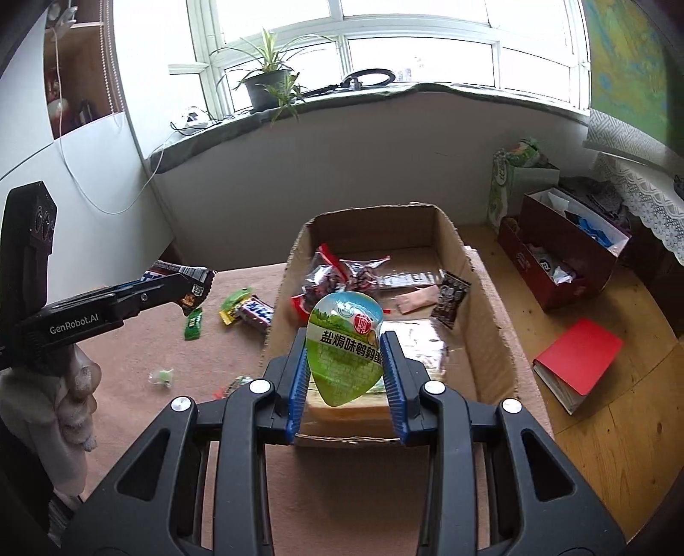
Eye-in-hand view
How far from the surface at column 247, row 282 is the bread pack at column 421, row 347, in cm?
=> 25.4 centimeters
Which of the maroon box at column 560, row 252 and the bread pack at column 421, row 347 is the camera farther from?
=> The maroon box
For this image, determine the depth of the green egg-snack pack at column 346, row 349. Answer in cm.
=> 10.7 centimeters
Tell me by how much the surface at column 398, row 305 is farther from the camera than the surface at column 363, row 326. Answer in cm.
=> 16.6 centimeters
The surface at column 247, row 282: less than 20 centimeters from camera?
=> No
